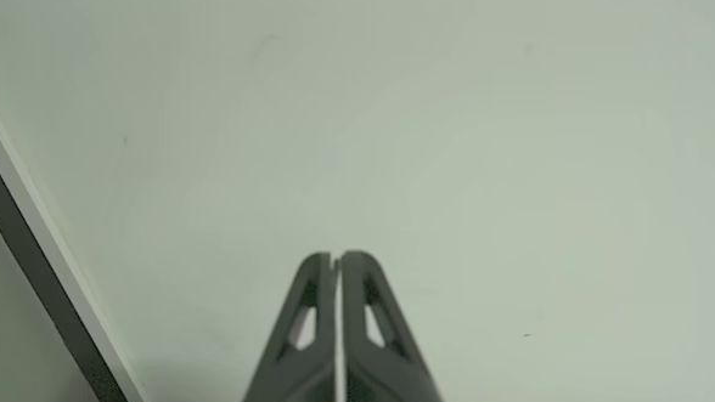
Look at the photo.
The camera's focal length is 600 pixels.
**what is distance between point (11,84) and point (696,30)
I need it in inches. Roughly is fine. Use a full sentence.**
Point (11,84) and point (696,30) sit about 26 in from each other.

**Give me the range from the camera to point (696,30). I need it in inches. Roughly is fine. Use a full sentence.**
Relative to the camera, point (696,30) sits at a depth of 21 in.

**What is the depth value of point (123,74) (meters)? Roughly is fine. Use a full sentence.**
Point (123,74) appears at a camera distance of 0.58 m.

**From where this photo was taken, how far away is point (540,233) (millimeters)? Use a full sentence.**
The estimated depth of point (540,233) from the camera is 658 mm.

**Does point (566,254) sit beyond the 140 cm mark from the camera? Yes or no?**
no

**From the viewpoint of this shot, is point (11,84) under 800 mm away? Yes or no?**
yes

